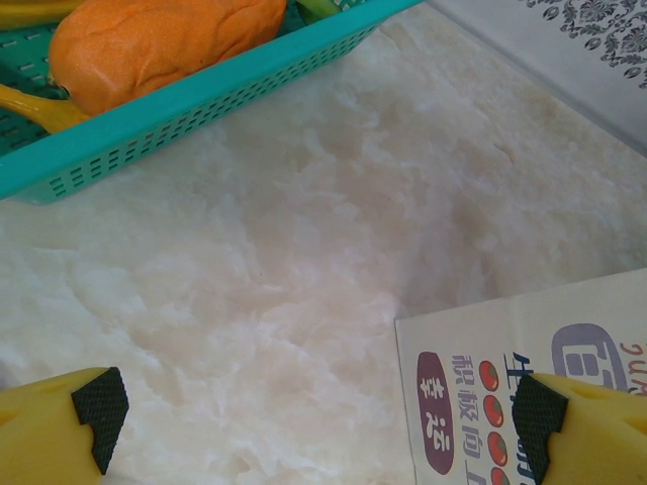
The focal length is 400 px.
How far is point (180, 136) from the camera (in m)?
0.27
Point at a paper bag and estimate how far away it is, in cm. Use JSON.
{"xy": [475, 349], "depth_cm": 21.1}
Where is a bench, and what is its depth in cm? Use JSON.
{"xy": [303, 263], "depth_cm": 28.2}
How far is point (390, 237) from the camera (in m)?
0.31
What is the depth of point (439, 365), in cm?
24.1
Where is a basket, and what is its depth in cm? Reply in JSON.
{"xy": [212, 96], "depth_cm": 17.6}
